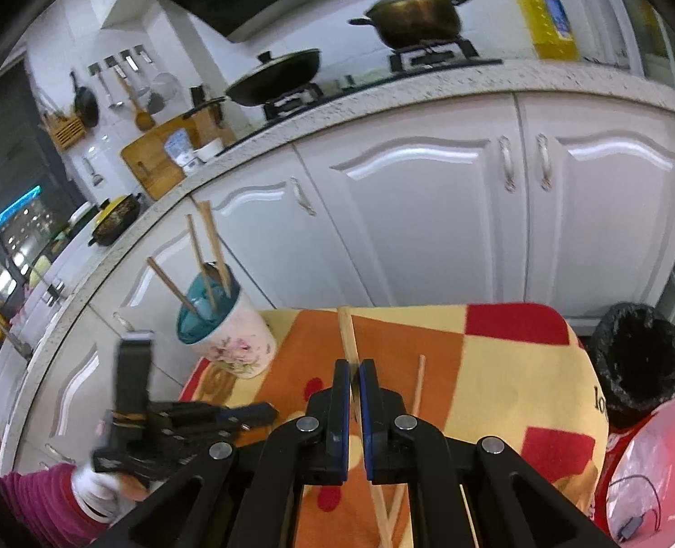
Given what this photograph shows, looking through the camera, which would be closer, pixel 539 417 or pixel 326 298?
pixel 539 417

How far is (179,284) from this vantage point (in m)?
0.766

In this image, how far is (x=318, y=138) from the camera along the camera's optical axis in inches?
20.29

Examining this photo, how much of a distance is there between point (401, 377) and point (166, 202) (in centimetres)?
78.7

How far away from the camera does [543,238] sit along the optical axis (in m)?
0.459

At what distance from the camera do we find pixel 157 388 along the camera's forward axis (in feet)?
2.163

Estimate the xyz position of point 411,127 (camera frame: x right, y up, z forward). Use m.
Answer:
(0.126, 0.262, 0.432)

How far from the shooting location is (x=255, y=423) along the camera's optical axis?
22.0 cm

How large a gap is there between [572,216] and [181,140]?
4.177 feet

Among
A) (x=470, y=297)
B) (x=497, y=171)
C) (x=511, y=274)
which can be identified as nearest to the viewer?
(x=497, y=171)

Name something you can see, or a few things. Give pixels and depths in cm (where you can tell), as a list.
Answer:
- wooden chopstick [347,333]: 13.2 cm
- black-lined bin [635,356]
- stove [434,57]
- cup [229,333]: 33.0 cm
- pink bag [662,474]
- loose chopstick [418,390]: 27.2 cm

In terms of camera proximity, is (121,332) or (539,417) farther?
(121,332)

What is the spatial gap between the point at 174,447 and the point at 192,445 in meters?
0.015

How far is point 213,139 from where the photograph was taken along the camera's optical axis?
3.224ft

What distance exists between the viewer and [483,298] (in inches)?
25.64

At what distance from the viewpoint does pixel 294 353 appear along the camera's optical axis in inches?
15.39

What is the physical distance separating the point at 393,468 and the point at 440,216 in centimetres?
54.9

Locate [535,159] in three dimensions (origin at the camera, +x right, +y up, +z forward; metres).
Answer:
(0.339, 0.209, 0.364)
